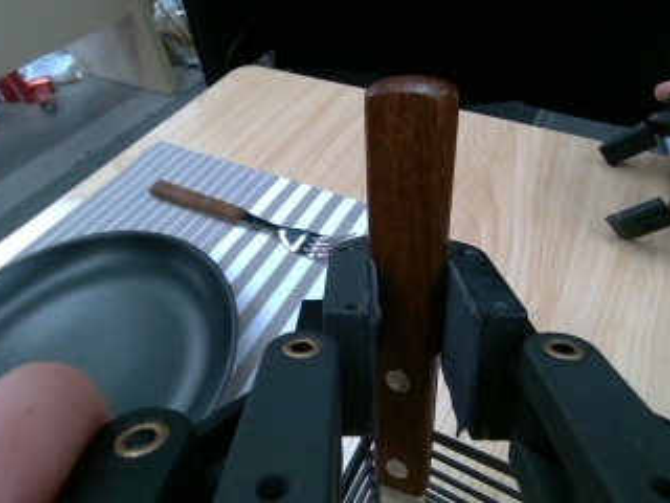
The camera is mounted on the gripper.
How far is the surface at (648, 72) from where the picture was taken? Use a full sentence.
The surface at (648, 72) has a depth from the camera of 97.0 cm.
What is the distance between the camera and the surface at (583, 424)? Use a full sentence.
The distance between the lens and the surface at (583, 424) is 5.3 cm.
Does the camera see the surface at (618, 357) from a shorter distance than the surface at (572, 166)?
Yes.
